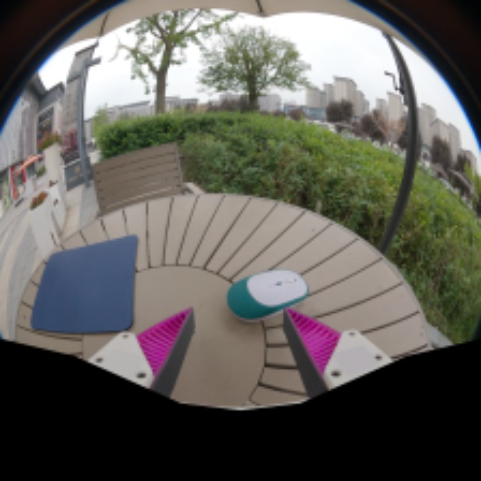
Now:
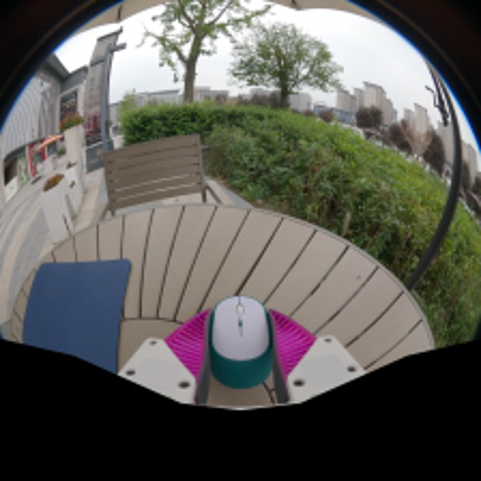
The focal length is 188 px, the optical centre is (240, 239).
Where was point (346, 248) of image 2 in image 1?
[303, 213]
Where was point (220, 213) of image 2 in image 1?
[201, 199]
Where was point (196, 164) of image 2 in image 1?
[175, 169]
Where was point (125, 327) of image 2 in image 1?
[139, 276]
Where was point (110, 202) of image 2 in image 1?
[101, 209]
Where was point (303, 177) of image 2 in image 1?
[274, 174]
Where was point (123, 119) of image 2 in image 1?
[99, 134]
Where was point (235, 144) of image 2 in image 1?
[207, 150]
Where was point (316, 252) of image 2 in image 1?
[278, 216]
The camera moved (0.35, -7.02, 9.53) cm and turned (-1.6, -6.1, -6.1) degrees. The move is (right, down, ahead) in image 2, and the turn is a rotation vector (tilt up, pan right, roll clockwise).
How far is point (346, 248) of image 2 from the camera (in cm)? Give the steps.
Match in image 1: (303, 213)
Lens distortion: too large to triangulate
Estimated depth ~ 30.3 cm
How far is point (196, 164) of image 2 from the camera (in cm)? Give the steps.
Match in image 1: (175, 169)
Lens distortion: too large to triangulate
Estimated depth ~ 80.6 cm
